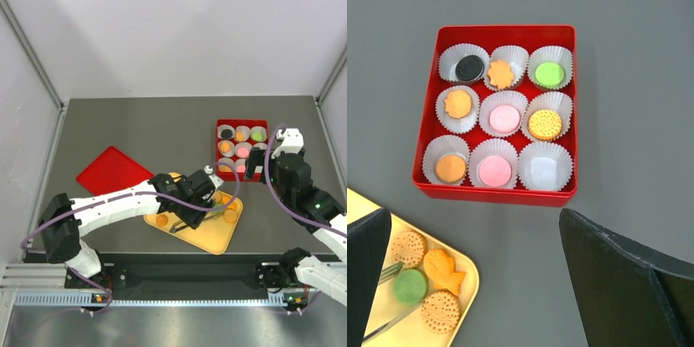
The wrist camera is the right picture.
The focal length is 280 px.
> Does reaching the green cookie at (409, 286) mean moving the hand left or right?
Left.
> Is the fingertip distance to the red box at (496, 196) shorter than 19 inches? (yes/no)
Yes.
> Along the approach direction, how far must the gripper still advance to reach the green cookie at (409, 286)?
1.7 inches.
